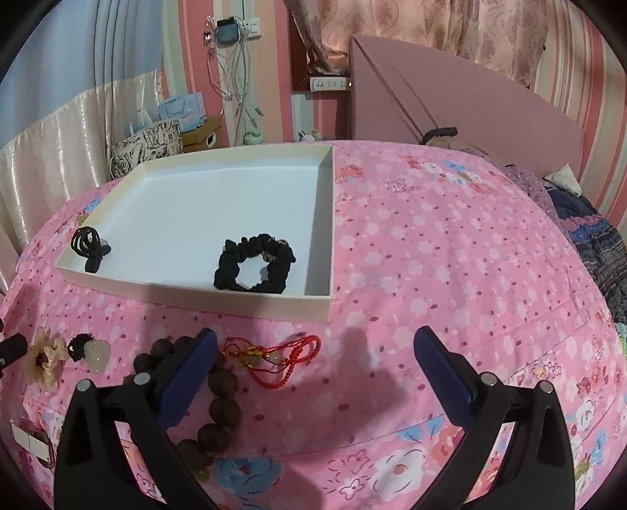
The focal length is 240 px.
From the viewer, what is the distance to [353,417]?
0.121 metres

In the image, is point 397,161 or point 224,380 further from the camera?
point 397,161

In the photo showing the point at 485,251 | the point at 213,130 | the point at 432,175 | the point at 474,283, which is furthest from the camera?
the point at 213,130

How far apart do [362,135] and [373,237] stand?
77.8 centimetres

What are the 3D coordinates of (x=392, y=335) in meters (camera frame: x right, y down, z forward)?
(0.055, 0.055, 0.158)

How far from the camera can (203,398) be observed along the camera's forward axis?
0.126 metres

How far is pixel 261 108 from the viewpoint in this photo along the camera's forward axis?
2.816 ft

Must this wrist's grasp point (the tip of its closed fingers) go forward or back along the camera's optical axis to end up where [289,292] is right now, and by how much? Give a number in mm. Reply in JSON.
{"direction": "forward", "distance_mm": 57}

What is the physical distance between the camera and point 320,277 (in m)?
0.194

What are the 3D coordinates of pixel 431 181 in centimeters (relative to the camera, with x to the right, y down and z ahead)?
(15.7, -10.2, 28.7)

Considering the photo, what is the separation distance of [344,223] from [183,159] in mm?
276

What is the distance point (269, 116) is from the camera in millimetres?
887

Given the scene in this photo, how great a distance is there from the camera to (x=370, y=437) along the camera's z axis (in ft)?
0.362

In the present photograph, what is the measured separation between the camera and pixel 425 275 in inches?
7.49

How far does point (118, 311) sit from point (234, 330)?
0.411 feet

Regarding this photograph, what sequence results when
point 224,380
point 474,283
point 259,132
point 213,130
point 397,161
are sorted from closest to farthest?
1. point 224,380
2. point 474,283
3. point 397,161
4. point 213,130
5. point 259,132

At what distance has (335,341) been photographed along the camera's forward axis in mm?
157

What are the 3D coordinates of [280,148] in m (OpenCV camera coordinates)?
(-0.047, -0.150, 0.309)

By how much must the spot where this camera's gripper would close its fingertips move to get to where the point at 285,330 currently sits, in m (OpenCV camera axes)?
(-0.021, 0.015, 0.035)

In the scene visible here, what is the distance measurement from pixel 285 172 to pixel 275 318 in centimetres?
21.9

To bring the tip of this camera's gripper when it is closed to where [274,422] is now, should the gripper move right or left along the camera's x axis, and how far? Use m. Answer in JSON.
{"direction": "left", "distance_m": 0.025}

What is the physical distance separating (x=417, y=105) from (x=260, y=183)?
33.51 inches

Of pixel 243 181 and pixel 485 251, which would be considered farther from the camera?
pixel 243 181

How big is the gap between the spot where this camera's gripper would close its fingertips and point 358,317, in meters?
0.051

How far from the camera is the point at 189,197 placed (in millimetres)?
284

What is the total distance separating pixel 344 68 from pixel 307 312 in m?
1.019
